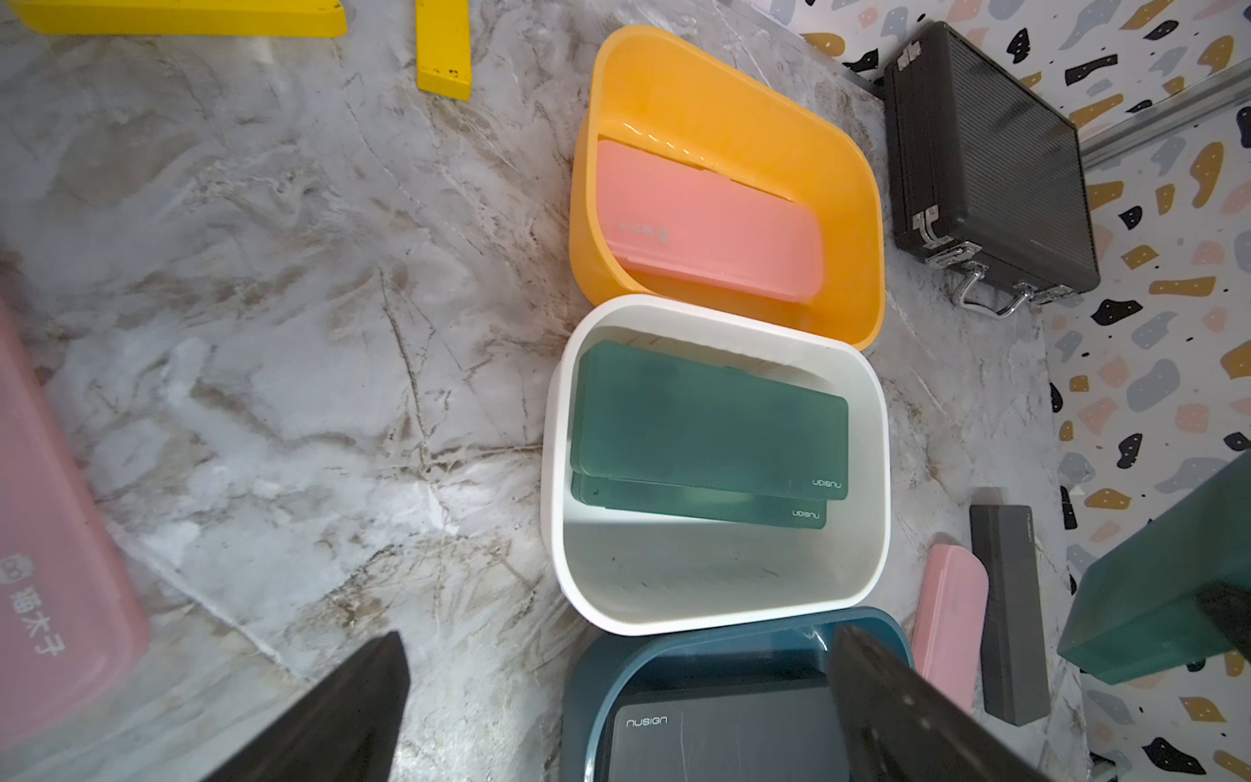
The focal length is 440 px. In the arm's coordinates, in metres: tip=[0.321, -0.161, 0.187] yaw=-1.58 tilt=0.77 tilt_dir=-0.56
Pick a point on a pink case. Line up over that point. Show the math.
Pink case: at (692, 226)
Where the gripper would land: (478, 551)
Gap right in the image: about 0.130 m
Gap up in the image: about 0.202 m
Image right, in the arm's axes = (cos(yaw), sin(yaw)) = (cos(-1.58), sin(-1.58)) = (-0.009, -1.000)
Image up, in the arm's axes = (-sin(yaw), cos(yaw)) = (1.000, -0.009)
Move = gap right * image right + gap up * image up = 0.130 * (-0.009, -1.000) + 0.202 * (1.000, -0.009) = (0.201, -0.132) m
Target = tip + move = (0.321, -0.161) + (0.201, -0.132) = (0.522, -0.293) m
Distance to move = sqrt(0.201^2 + (-0.132)^2) = 0.240 m
Already lined up (within 0.02 m)? 0.240 >= 0.02, so no
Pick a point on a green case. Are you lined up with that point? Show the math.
Green case: at (675, 421)
Where the gripper would land: (478, 551)
Gap right in the image: about 0.093 m
Gap up in the image: about 0.067 m
Image right, in the arm's axes = (cos(yaw), sin(yaw)) = (cos(-1.58), sin(-1.58)) = (-0.009, -1.000)
Image up, in the arm's axes = (-sin(yaw), cos(yaw)) = (1.000, -0.009)
Move = gap right * image right + gap up * image up = 0.093 * (-0.009, -1.000) + 0.067 * (1.000, -0.009) = (0.066, -0.094) m
Target = tip + move = (0.321, -0.161) + (0.066, -0.094) = (0.387, -0.255) m
Distance to move = sqrt(0.066^2 + (-0.094)^2) = 0.115 m
Lined up (within 0.02 m)? 0.115 >= 0.02, so no
